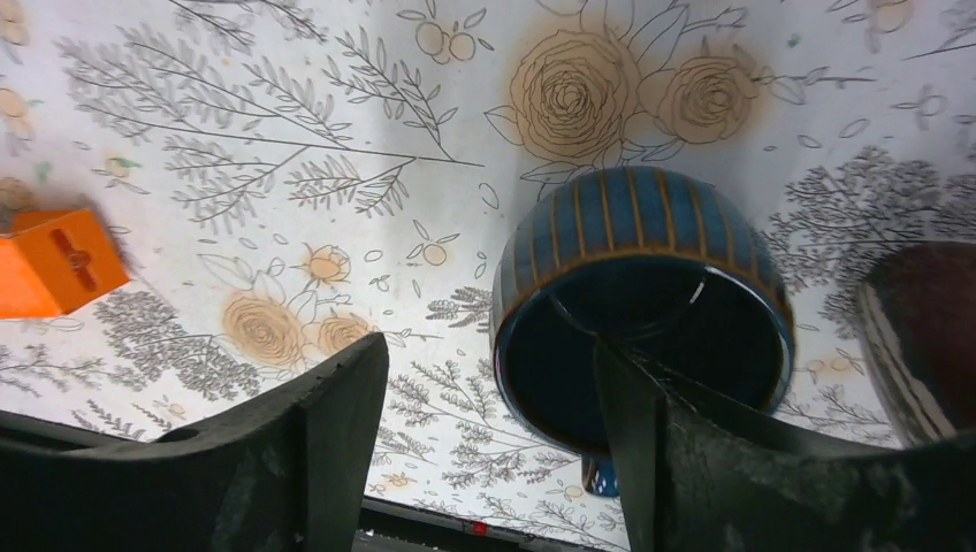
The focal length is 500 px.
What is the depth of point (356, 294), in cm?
21.1
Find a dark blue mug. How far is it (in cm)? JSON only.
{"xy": [584, 270], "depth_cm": 11.8}
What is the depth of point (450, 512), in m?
0.282
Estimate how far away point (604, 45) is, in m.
0.148
